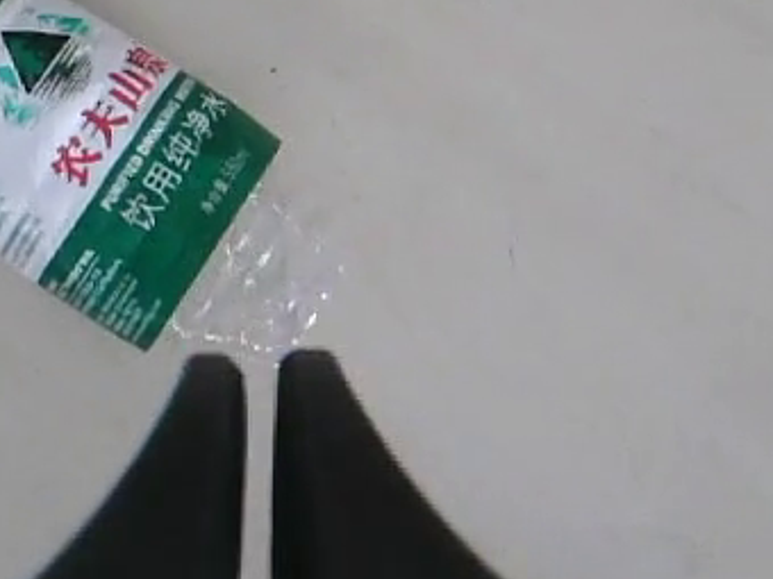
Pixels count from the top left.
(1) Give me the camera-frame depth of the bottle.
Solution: 0.307 m
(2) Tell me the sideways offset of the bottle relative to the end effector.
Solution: left: 0.068 m
